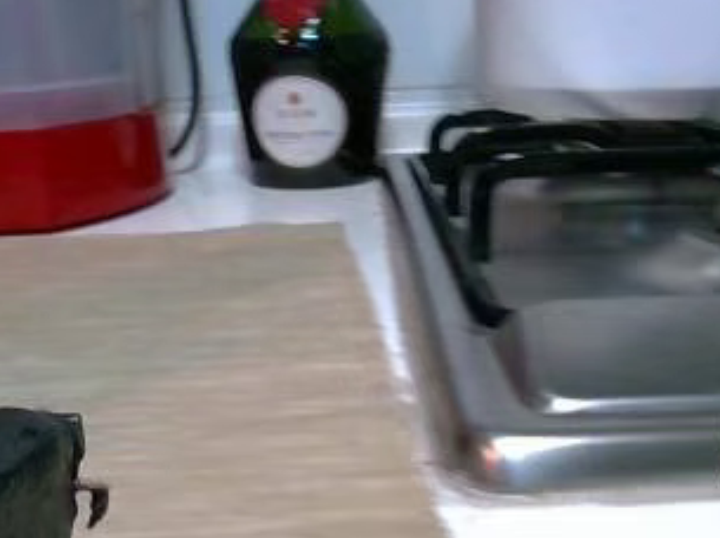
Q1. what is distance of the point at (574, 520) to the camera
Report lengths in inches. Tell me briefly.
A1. Close to 7 inches.

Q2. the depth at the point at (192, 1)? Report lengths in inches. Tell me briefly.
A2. Close to 24 inches.

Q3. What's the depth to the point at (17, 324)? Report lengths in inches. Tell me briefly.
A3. Roughly 12 inches from the viewpoint.

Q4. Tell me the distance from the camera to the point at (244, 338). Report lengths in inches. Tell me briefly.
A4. 11 inches or so.

